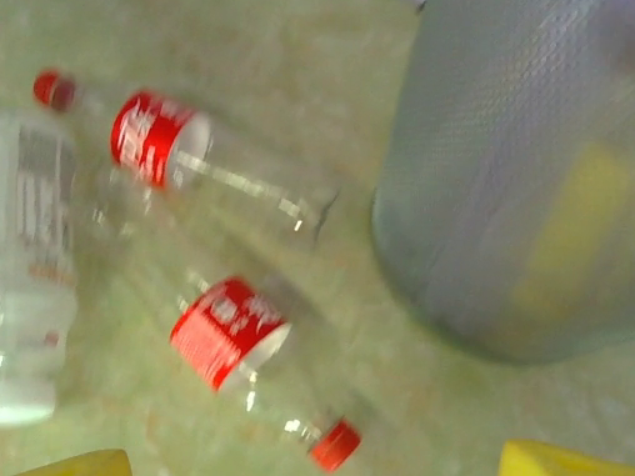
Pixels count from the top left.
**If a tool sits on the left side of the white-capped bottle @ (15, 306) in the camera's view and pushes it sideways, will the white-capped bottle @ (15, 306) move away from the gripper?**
No.

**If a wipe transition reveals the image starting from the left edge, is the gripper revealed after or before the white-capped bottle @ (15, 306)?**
After.

